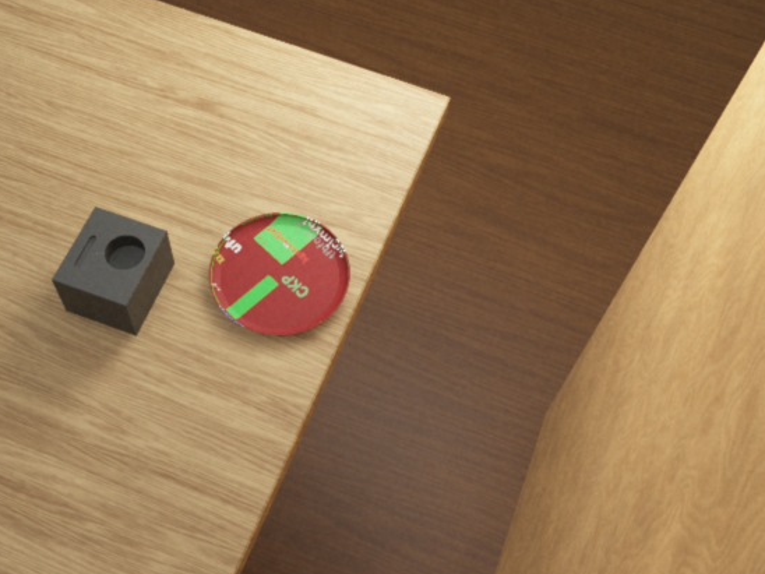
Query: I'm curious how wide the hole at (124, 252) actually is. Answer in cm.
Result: approx. 3.9 centimetres
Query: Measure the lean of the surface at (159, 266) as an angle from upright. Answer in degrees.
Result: approx. 0°
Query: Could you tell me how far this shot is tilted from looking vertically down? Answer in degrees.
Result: approx. 29°
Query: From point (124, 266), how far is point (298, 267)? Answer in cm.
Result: approx. 17.6 centimetres
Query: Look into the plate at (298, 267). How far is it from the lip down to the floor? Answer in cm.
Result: approx. 0.8 centimetres
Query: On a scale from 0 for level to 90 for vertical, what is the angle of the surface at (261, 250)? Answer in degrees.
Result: approx. 0°
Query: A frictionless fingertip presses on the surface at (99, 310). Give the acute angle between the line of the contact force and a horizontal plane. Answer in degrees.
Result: approx. 0°
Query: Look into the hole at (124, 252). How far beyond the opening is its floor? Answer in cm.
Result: approx. 2.0 centimetres
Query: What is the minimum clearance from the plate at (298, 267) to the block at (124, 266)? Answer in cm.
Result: approx. 3.7 centimetres
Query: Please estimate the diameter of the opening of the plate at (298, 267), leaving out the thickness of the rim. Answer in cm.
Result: approx. 14.2 centimetres
